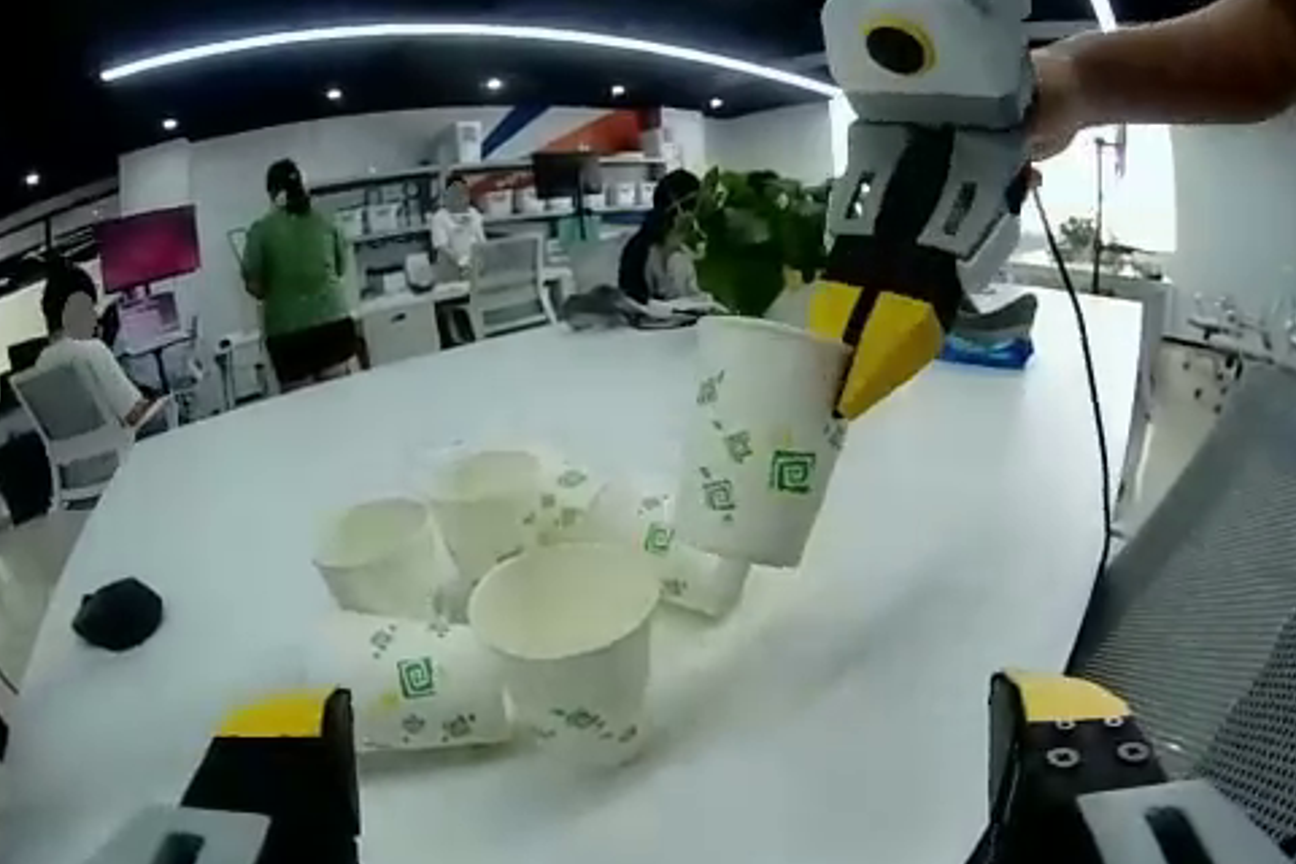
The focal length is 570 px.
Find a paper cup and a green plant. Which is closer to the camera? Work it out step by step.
Paper cup: pixel (765, 438), depth ≈ 19.5 cm
Green plant: pixel (751, 222), depth ≈ 82.2 cm
Depths: 19.5 < 82.2
Closer to the camera: paper cup
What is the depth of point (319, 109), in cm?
393.2
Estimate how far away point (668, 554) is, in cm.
30.1
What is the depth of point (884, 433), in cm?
55.2
